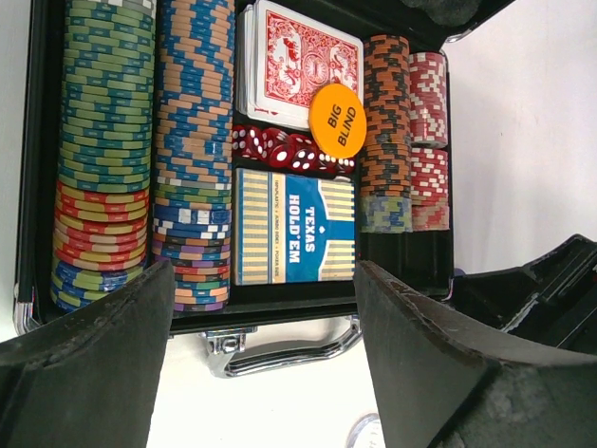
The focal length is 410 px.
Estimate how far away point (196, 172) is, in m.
0.196
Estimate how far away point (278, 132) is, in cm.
24.4
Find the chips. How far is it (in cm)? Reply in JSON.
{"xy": [191, 135], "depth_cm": 19.7}
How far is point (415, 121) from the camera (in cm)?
30.1
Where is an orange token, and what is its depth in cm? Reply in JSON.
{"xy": [338, 119], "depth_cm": 26.5}
